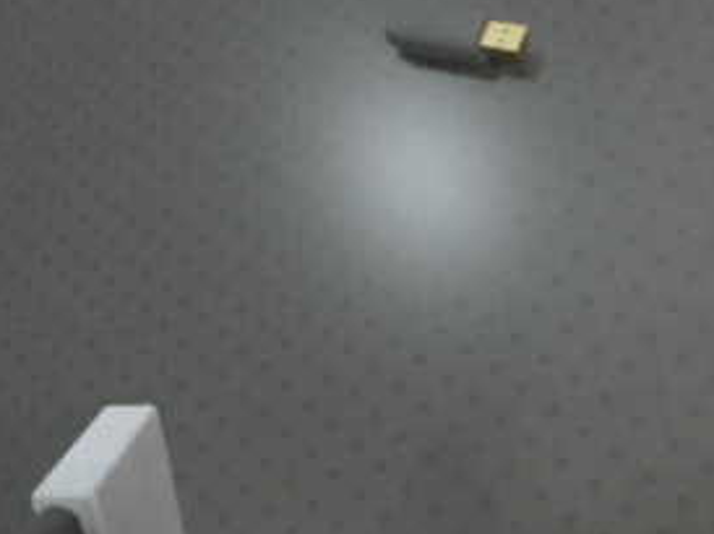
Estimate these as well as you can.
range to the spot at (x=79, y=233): 27 cm
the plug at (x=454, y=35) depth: 23 cm
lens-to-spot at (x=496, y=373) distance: 19 cm
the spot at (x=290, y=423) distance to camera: 21 cm
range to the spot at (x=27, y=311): 27 cm
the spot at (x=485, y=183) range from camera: 22 cm
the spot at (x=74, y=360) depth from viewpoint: 25 cm
